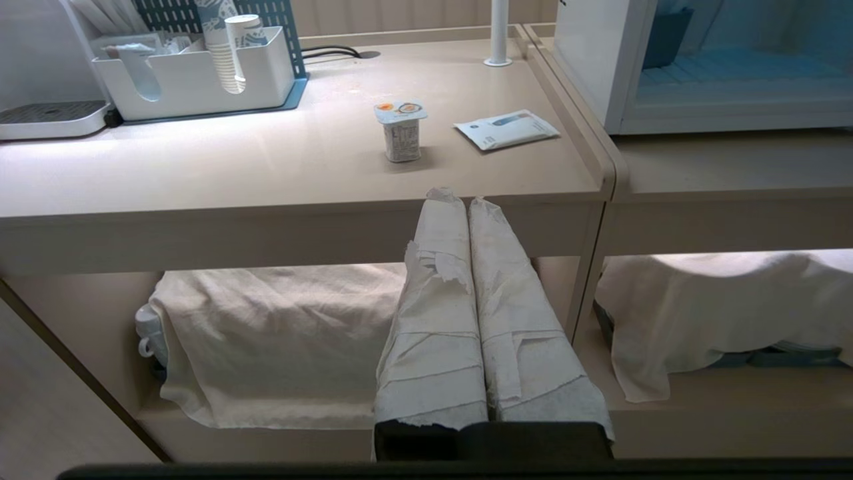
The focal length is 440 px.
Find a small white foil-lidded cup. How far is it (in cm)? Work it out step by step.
Location: (398, 114)
Endpoints: (399, 101), (408, 161)
Size in the image = sqrt((408 - 399)**2 + (161 - 101)**2) = 61 px
True size ~ 7.9 cm
Distance from the camera = focal length * true size / size in the image = 440 * 7.9 / 61 = 57.0 cm
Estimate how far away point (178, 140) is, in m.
0.677
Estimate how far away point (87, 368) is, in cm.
75.1
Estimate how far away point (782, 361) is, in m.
0.857
